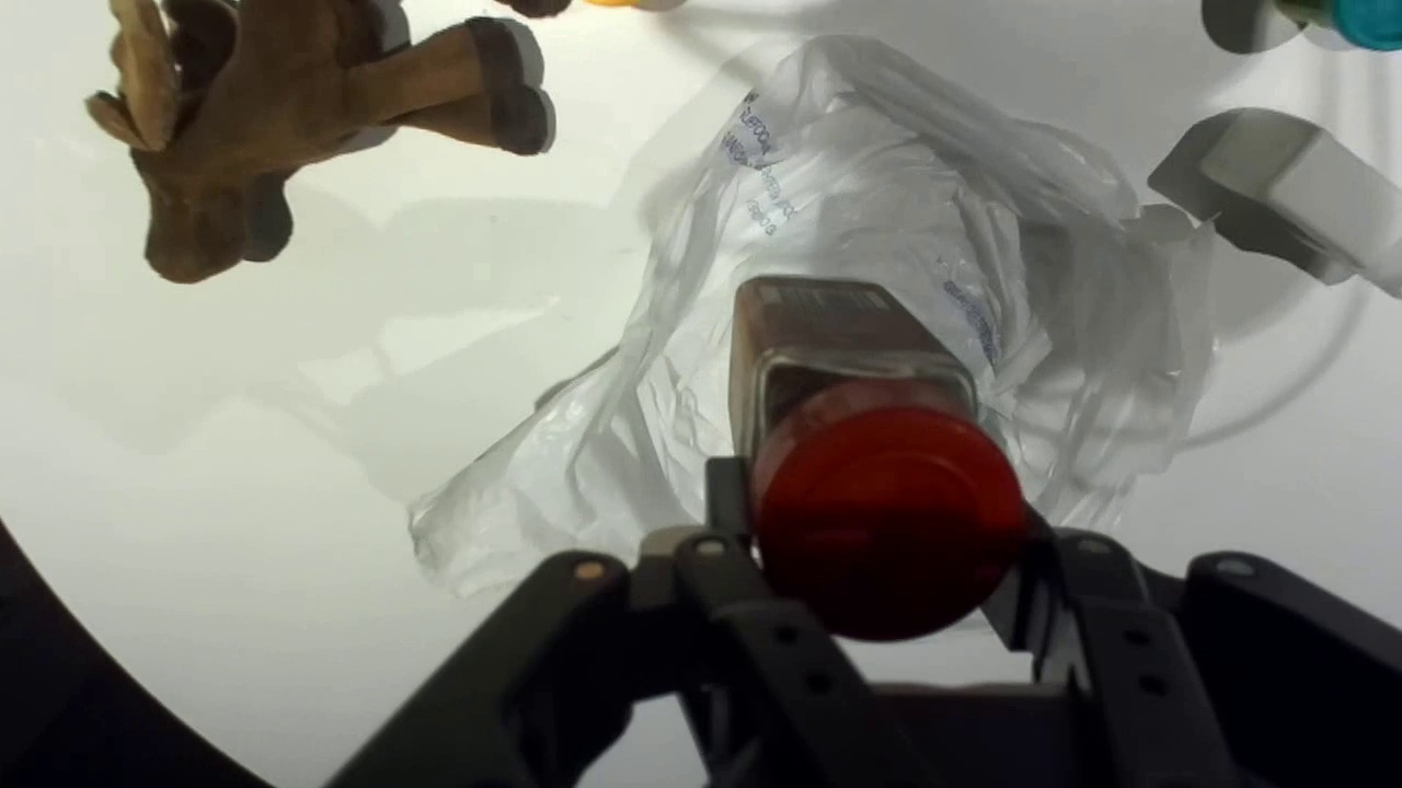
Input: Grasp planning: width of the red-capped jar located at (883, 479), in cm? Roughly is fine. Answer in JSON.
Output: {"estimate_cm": 4}
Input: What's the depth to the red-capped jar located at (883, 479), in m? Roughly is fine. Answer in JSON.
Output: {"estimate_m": 0.13}
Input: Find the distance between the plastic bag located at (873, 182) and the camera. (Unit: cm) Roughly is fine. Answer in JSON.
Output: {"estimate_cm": 38}
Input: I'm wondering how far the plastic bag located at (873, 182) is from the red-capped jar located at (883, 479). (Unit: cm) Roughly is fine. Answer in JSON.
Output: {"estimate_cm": 28}
